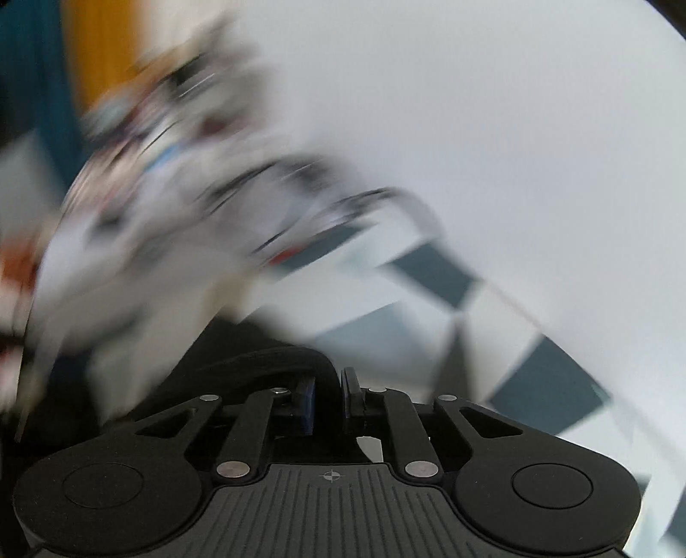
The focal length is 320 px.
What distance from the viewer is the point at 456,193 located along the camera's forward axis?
30.9 centimetres

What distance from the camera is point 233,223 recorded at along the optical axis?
0.450 metres

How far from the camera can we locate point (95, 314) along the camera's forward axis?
0.329 metres

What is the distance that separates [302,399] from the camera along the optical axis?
0.311 ft

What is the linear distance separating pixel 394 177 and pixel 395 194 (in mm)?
23

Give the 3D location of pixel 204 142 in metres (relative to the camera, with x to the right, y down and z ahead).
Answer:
(-0.259, -0.337, 0.607)

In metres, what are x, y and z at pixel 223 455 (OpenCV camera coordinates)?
(-0.022, 0.034, 0.060)

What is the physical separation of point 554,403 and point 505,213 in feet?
0.641

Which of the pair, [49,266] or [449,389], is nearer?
[449,389]

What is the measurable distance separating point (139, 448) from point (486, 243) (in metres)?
0.343

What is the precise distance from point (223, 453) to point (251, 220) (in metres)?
0.425

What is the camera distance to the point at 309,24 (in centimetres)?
31.0

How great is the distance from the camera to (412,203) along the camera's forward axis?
14.35 inches

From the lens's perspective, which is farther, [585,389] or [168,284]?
[168,284]

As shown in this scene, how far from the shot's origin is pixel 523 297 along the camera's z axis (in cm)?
29.8

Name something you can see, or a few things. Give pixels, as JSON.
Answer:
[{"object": "orange curtain", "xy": [103, 47]}]

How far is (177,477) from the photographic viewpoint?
0.050 m

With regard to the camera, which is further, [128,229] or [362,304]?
[128,229]
